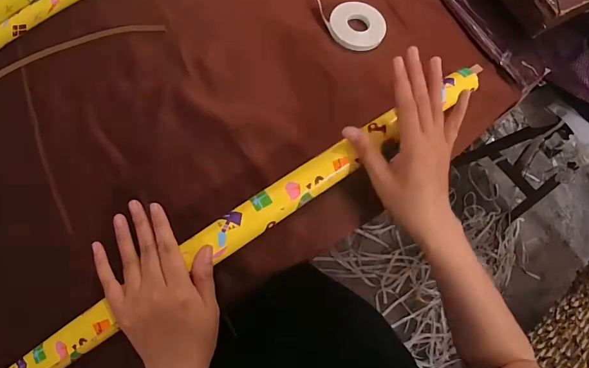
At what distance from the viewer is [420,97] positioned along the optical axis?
12.70 inches

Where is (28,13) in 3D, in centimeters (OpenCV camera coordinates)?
(-33.6, -20.1, 37.0)

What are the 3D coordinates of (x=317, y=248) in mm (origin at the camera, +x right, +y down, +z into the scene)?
(22, 63, 380)

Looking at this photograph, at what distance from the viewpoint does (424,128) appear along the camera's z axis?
1.068 feet

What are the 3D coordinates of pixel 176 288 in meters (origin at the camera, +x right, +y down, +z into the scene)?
(-0.095, 0.081, 0.295)

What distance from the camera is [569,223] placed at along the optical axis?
4.006ft

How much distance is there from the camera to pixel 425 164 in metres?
0.323

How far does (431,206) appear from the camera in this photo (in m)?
0.327

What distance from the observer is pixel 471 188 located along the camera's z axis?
1.223 meters

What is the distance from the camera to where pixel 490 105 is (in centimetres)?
42.9

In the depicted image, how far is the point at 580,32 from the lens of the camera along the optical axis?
0.710 meters

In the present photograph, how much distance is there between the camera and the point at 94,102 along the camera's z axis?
37.5 cm
